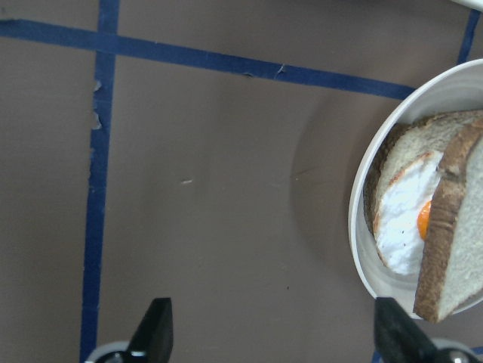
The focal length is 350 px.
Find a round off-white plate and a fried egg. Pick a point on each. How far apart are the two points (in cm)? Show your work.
Round off-white plate: pixel (456, 90), depth ≈ 23.9 cm
Fried egg: pixel (401, 218), depth ≈ 24.6 cm
Offset across the image ≈ 9.5 cm
Depth offset = 24.6 − 23.9 = 0.7 cm
Straight-line distance = √(offset across the image² + depth offset²) = √(9.5² + 0.7²) = 9.5 cm
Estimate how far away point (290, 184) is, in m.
0.24
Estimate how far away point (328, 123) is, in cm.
23.7
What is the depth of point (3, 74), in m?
0.18
